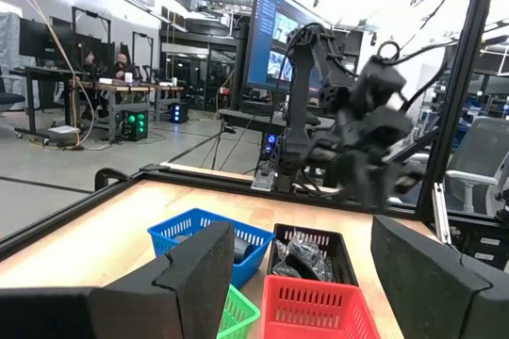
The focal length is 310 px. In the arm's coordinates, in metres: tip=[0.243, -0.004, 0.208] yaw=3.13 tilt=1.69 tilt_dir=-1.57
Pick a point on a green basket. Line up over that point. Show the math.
Green basket: at (239, 314)
Spot straight below the gripper: below the picture
Gap right in the picture ≈ -0.022 m
Gap up in the picture ≈ 0.170 m
Picture right, in the arm's axes = (cos(yaw), sin(yaw)) = (cos(3.13), sin(3.13)) = (-1.000, 0.012)
Picture up, in the arm's axes = (-sin(yaw), cos(yaw)) = (-0.012, -1.000)
Move = gap right * picture right + gap up * picture up = -0.022 * (-1.000, 0.012) + 0.170 * (-0.012, -1.000) = (0.020, -0.170) m
Goal = tip + move = (0.243, -0.004) + (0.020, -0.170) = (0.263, -0.174) m
Distance to move = sqrt(0.020^2 + (-0.170)^2) = 0.171 m
Lined up before the move (within 0.02 m)? 0.171 >= 0.02, so no
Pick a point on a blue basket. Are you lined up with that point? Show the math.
Blue basket: at (183, 225)
Spot straight below the gripper: below the picture
Gap right in the picture ≈ -0.135 m
Gap up in the picture ≈ 0.359 m
Picture right, in the arm's axes = (cos(yaw), sin(yaw)) = (cos(3.13), sin(3.13)) = (-1.000, 0.012)
Picture up, in the arm's axes = (-sin(yaw), cos(yaw)) = (-0.012, -1.000)
Move = gap right * picture right + gap up * picture up = -0.135 * (-1.000, 0.012) + 0.359 * (-0.012, -1.000) = (0.131, -0.361) m
Goal = tip + move = (0.243, -0.004) + (0.131, -0.361) = (0.374, -0.365) m
Distance to move = sqrt(0.131^2 + (-0.361)^2) = 0.384 m
Lined up (within 0.02 m)? 0.384 >= 0.02, so no
